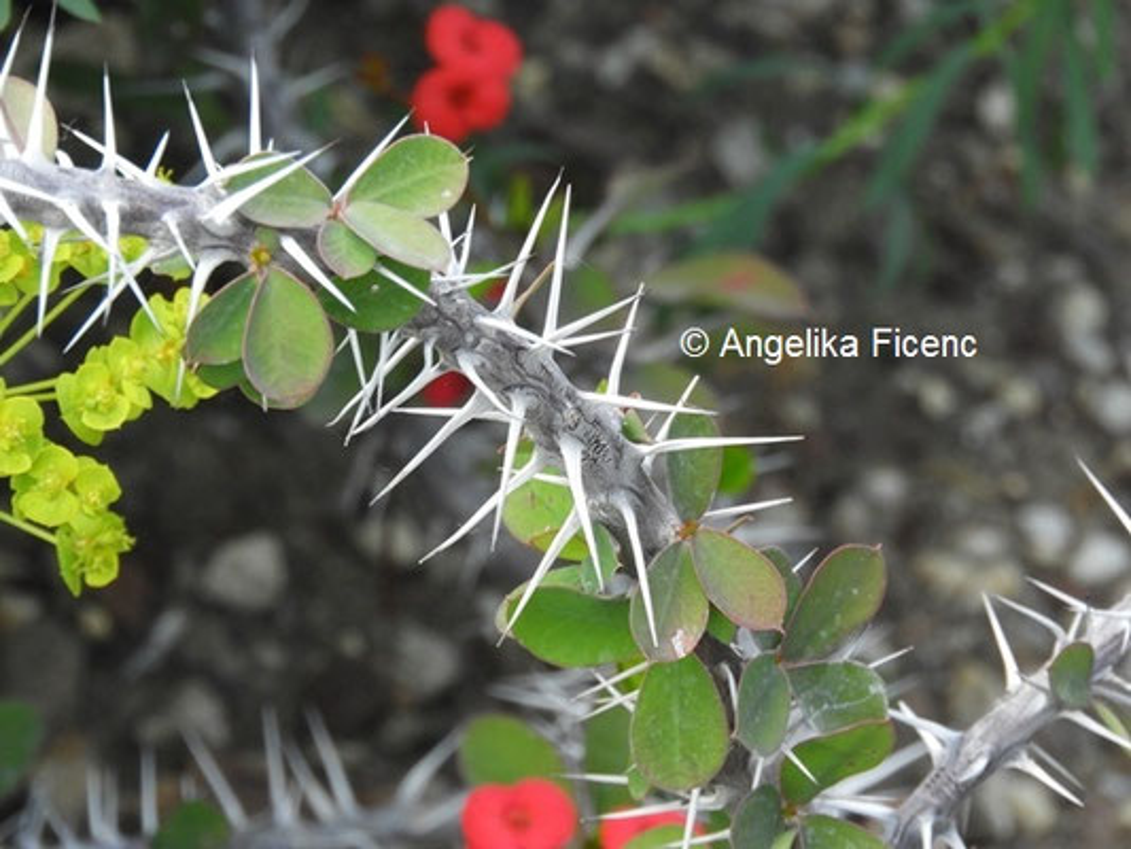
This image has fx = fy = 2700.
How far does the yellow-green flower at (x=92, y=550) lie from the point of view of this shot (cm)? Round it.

35 centimetres

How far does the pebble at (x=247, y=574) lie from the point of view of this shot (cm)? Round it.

61 centimetres

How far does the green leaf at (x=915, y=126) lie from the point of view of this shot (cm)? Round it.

60 centimetres

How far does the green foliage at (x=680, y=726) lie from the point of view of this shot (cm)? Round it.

36 centimetres

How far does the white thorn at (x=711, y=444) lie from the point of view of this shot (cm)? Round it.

36 centimetres

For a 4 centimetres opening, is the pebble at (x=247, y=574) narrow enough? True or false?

true

